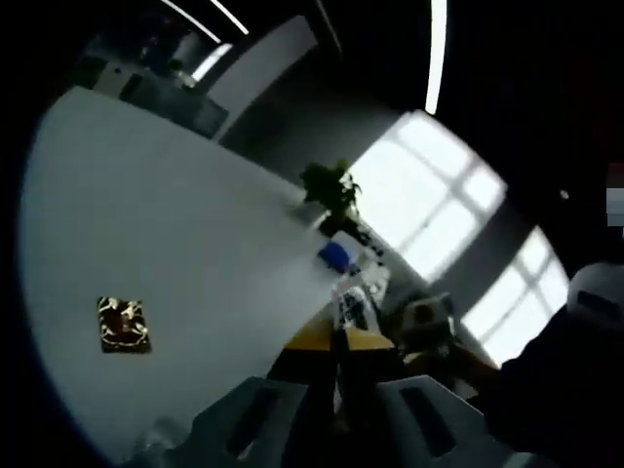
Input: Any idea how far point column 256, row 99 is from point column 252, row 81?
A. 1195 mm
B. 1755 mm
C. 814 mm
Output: C. 814 mm
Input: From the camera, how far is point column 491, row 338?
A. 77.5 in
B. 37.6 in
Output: A. 77.5 in
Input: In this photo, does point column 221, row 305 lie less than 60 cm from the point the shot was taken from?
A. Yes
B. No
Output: A. Yes
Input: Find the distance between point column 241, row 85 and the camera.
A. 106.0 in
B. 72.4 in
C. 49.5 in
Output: B. 72.4 in
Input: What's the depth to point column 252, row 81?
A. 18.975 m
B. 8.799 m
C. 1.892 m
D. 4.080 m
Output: C. 1.892 m
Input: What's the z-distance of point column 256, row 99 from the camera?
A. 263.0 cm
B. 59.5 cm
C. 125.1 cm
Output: A. 263.0 cm
